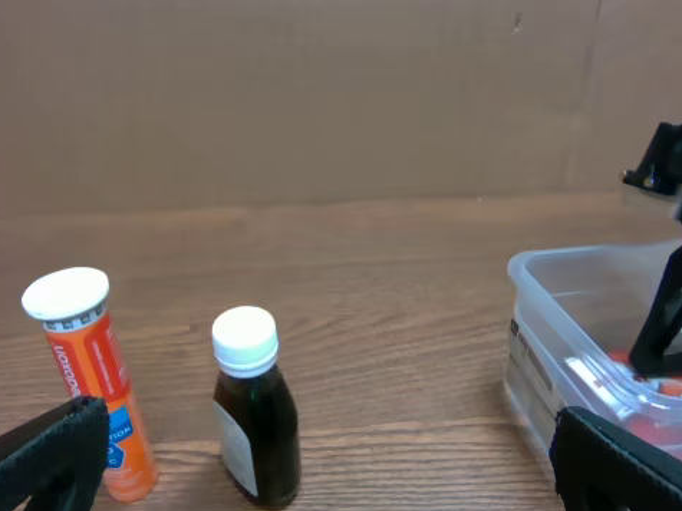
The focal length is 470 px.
From the wrist camera view, is the container near (x=63, y=300) on the gripper's left side? Answer yes or no. yes
Is the pointing axis of your fingers within 40 mm of the bottle near (x=251, y=399)? Answer yes or no. no
How much more forward travel do the fingers need to be level with the container near (x=63, y=300) in mm? 96 mm more.
How far in front of the end effector tip, along its axis, is the bottle near (x=251, y=399) in mm? 97 mm from the fingertips.
